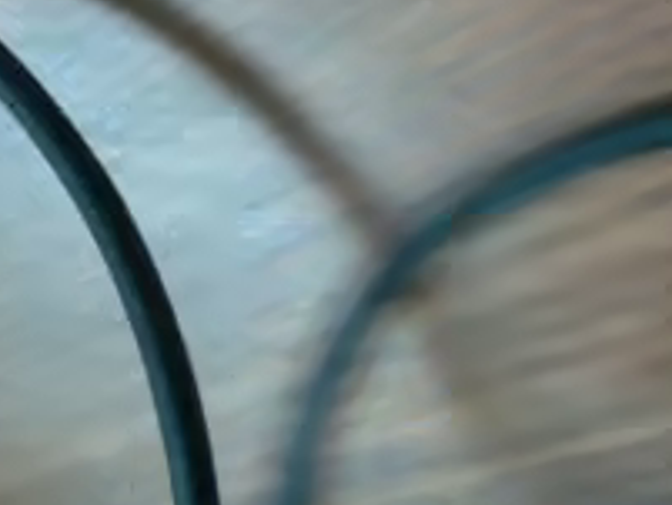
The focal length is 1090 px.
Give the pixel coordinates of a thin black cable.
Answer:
[142,289]

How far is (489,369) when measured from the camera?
0.11 meters

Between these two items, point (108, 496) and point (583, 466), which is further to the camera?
point (108, 496)

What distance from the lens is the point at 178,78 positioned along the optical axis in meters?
0.12

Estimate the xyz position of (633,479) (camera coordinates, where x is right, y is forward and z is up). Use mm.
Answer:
(29, 109, -23)

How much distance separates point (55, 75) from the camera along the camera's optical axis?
0.12 m

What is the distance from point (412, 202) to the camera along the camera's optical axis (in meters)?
0.11

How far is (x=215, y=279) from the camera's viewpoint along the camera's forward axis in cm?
12.1

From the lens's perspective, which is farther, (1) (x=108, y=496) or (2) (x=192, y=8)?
(1) (x=108, y=496)

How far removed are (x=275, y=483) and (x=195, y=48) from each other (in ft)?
0.16

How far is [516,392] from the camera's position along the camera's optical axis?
111 millimetres

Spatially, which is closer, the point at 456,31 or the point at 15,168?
the point at 456,31

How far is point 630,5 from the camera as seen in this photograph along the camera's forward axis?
0.10 metres

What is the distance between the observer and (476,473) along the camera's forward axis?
115 mm

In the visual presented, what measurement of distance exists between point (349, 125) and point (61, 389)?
2.05 inches

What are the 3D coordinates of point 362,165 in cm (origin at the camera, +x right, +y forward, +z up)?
(0.2, 11.1, 0.8)
